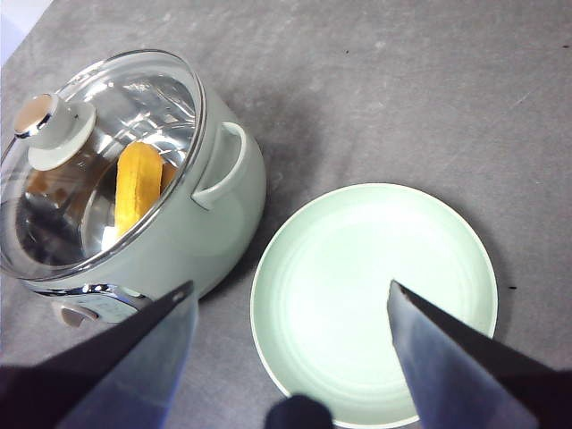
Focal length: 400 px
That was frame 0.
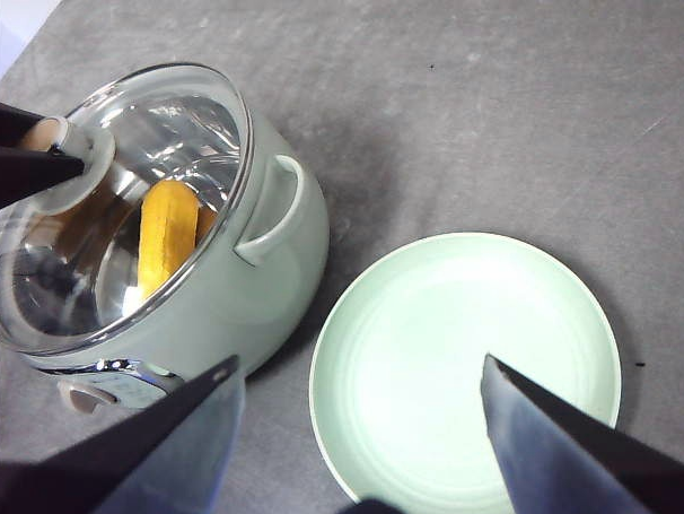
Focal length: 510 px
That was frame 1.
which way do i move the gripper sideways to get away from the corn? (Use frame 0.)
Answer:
Right.
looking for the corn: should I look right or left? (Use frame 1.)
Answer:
Left.
